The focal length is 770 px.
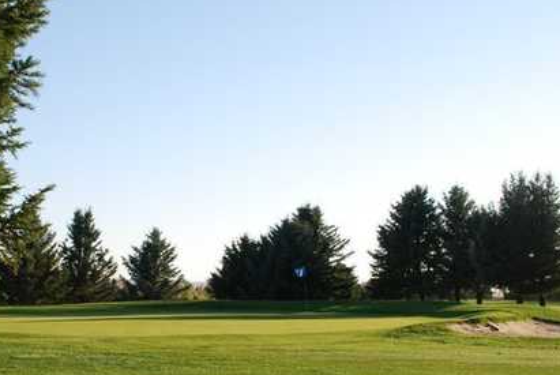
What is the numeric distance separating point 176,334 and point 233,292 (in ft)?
151

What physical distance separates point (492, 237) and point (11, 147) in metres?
50.4

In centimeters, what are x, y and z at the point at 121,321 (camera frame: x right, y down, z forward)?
(-587, 496, 2807)

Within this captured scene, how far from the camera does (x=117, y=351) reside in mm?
15520

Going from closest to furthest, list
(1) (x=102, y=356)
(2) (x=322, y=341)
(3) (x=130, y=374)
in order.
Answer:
(3) (x=130, y=374) < (1) (x=102, y=356) < (2) (x=322, y=341)

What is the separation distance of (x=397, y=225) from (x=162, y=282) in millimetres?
27630

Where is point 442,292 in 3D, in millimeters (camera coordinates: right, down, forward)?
(12749, 8299, 61357)

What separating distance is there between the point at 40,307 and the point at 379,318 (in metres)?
19.5

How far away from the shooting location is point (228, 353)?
15337mm

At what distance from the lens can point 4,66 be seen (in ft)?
28.0

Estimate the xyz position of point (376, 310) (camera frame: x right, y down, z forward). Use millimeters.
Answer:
(4952, 6306, 39669)

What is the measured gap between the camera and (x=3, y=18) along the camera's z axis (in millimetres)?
8407

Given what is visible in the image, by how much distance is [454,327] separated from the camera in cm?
2502

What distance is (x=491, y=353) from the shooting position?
1803 cm

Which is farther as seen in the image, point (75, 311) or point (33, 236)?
point (75, 311)

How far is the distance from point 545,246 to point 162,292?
1491 inches

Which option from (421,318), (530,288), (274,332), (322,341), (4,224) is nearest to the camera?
(4,224)

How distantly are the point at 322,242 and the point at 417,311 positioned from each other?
1020 inches

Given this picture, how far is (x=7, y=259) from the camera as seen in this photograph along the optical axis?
30.1ft

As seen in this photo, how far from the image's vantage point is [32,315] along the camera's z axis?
34127 millimetres

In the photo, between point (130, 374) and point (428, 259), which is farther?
point (428, 259)

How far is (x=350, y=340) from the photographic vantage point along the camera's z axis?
20566mm

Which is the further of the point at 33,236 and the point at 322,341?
the point at 322,341
